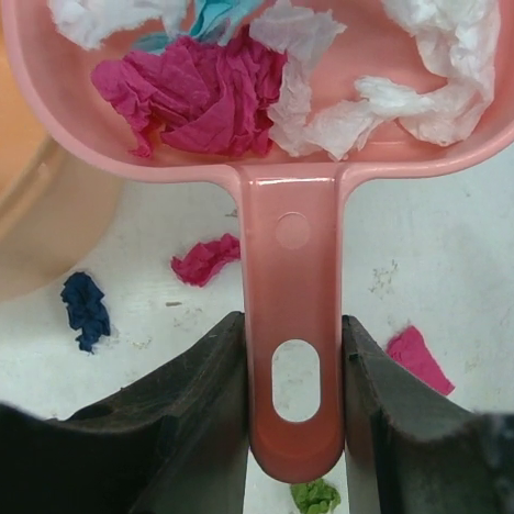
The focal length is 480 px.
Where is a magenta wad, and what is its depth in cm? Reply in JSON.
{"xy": [194, 93], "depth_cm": 13.4}
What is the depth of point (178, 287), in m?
0.40
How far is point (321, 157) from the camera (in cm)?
14.0
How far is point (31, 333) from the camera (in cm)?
37.0
